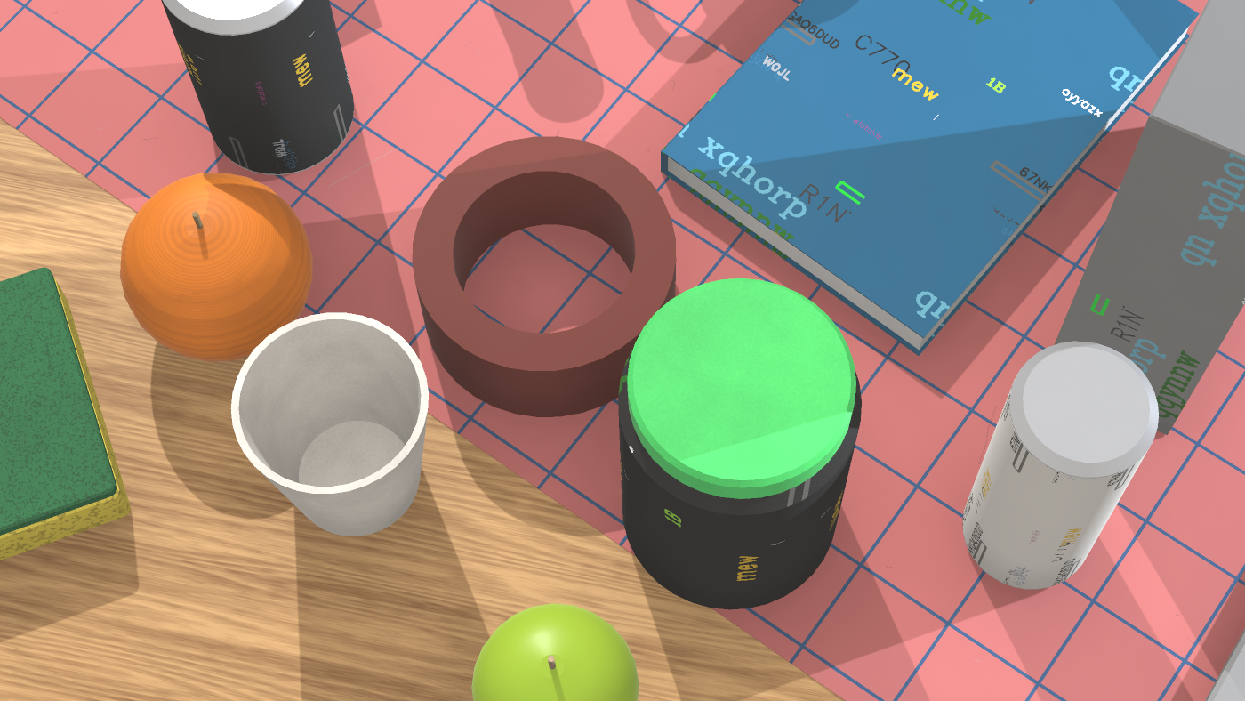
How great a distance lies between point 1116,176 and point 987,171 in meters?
0.064

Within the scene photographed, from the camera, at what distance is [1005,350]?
902mm

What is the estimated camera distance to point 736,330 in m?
0.757

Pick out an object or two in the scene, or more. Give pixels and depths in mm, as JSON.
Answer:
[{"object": "jar", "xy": [735, 441], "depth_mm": 739}, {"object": "cup", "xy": [335, 419], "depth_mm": 884}]

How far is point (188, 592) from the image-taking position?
2.827 ft

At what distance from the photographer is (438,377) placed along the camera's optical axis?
90.0 cm

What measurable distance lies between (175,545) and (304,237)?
139 mm

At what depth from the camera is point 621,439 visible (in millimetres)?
778

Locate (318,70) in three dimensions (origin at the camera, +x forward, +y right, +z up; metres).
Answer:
(0.886, -0.128, 0.118)

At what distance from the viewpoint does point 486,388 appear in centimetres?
87.9

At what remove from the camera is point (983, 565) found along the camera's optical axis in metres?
0.853

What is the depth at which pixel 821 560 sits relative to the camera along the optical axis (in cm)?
85.3

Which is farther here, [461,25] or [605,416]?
[461,25]

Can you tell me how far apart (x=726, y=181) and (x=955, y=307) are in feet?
0.374

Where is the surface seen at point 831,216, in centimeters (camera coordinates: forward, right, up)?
(90.9, 9.0, 5.8)

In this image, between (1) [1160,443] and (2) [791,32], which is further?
(2) [791,32]

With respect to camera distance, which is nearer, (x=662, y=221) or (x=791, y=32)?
(x=662, y=221)

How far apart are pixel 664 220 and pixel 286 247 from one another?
0.515 feet
